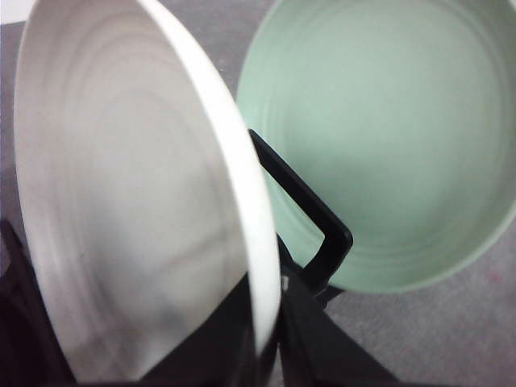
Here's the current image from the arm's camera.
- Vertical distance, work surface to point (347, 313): 0.0 cm.
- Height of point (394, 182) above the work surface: 8.2 cm.
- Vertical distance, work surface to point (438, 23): 16.1 cm.
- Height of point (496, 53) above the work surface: 16.5 cm.
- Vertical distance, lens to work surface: 24.8 cm.
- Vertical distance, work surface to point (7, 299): 0.0 cm.
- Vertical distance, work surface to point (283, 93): 7.5 cm.
